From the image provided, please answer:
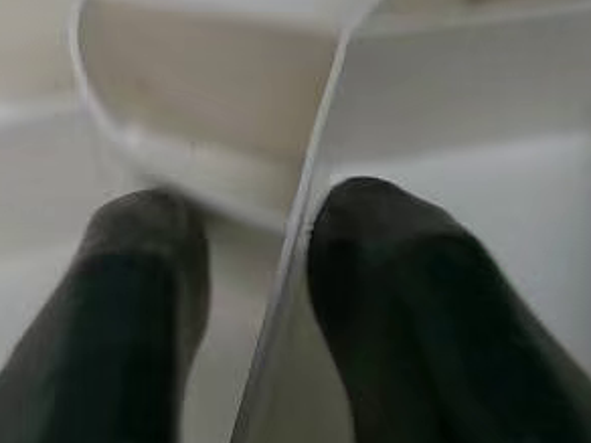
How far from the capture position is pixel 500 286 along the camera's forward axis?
0.07 meters

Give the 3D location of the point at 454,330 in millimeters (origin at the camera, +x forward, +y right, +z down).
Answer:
(67, 12, 8)

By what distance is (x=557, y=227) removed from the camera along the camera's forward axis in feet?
0.41

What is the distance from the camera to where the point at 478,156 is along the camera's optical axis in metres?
0.13

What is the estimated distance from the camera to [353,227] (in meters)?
0.09

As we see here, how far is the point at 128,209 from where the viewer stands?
0.282 feet

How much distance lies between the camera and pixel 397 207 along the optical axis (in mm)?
86

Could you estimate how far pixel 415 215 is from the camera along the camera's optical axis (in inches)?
3.23

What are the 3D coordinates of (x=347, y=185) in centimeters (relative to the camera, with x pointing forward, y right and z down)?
(9.5, 0.6, -0.4)

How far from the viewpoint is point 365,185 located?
0.309ft

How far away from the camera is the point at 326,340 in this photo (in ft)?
0.30

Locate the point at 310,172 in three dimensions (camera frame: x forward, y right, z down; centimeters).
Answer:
(10.9, 0.2, -0.7)
